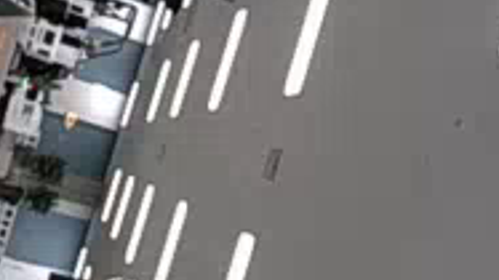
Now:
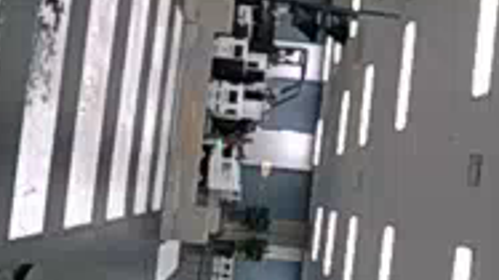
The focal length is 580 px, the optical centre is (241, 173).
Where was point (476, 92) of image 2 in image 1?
[288, 91]
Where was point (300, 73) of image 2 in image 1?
[124, 30]
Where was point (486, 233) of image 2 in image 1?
[272, 225]
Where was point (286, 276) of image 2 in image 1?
[72, 232]
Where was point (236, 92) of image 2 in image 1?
[53, 33]
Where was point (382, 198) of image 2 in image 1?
[182, 173]
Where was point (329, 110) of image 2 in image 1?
[147, 75]
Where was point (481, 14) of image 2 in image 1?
[307, 20]
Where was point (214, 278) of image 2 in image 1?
out of view
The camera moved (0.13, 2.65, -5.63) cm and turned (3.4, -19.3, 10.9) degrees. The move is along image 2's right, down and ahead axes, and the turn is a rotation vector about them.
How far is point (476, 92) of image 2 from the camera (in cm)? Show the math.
In image 1: (288, 91)
Lens distortion: small
With the camera's turn undone = (288, 91) rotated by (-3.4, 19.3, -10.9) degrees = (481, 93)
Shift in x = 481 - 476 = 5 px, too small to triangulate
Estimated depth ≈ 435.5 cm
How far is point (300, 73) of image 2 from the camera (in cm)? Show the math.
In image 1: (124, 30)
Lens distortion: small
With the camera's turn undone = (124, 30) rotated by (-3.4, 19.3, -10.9) degrees = (299, 74)
Shift in x = 299 - 300 = -1 px, too small to triangulate
Estimated depth ≈ 1130.1 cm
